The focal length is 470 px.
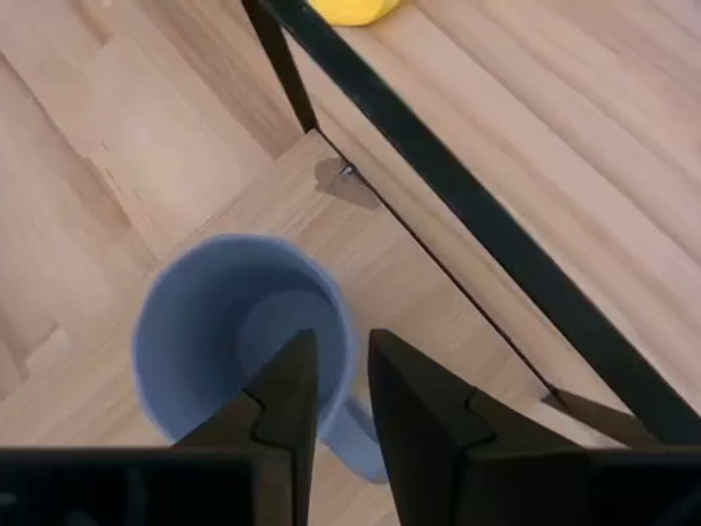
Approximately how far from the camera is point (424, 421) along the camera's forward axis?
72 millimetres

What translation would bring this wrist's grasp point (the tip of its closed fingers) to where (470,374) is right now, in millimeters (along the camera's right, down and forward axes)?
(62, 39, 145)

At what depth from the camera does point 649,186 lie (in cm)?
30.5

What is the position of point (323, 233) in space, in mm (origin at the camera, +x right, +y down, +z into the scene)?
(-16, -17, 276)

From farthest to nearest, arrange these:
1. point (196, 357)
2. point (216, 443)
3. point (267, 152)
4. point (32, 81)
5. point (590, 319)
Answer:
point (32, 81) → point (267, 152) → point (196, 357) → point (590, 319) → point (216, 443)

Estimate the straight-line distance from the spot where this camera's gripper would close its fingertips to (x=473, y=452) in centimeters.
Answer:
5.3

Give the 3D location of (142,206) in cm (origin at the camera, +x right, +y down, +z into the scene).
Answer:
(-15.6, -4.2, 34.3)

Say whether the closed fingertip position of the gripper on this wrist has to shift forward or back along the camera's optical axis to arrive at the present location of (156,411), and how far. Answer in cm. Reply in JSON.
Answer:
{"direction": "forward", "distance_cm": 6.6}

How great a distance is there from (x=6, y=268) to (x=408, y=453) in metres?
0.393

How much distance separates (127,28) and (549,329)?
385 millimetres

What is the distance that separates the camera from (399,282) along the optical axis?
10.48 inches

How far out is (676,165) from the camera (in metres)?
0.305

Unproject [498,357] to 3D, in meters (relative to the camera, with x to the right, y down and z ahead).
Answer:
(0.077, 0.049, 0.255)

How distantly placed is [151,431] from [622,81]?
0.365 metres

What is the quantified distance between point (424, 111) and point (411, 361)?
0.889 ft

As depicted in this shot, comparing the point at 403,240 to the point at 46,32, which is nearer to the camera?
the point at 403,240

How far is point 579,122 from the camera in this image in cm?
31.5

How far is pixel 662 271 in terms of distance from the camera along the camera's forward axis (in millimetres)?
296

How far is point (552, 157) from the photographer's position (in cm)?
31.4

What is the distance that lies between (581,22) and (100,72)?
35.6cm

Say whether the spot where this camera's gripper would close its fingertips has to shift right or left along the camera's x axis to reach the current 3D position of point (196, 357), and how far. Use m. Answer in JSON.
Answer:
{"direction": "left", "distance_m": 0.073}

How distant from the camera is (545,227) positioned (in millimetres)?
307

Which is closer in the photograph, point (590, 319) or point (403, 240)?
point (590, 319)

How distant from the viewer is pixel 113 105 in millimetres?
360

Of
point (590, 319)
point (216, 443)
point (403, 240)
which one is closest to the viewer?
point (216, 443)

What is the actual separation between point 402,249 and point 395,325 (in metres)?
0.042

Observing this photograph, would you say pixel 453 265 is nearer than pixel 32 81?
Yes
